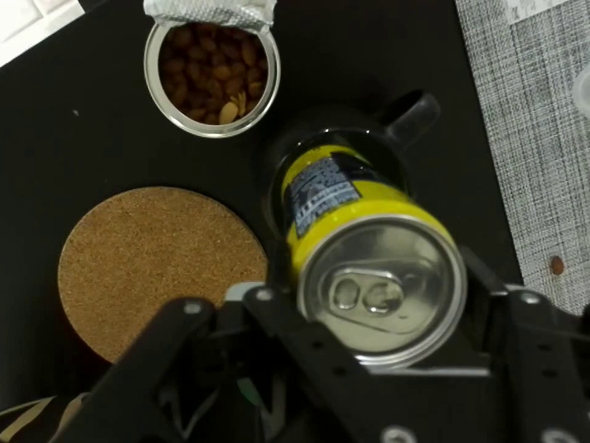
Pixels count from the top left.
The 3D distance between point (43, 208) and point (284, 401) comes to 34.1 centimeters.
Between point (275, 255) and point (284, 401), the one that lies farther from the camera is point (275, 255).
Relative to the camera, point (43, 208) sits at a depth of 36.9 centimeters.
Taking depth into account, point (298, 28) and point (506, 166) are 20.6 centimeters apart.
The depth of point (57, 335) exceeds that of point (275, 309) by 29.1 centimeters.
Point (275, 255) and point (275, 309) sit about 3.6 centimeters from each other.
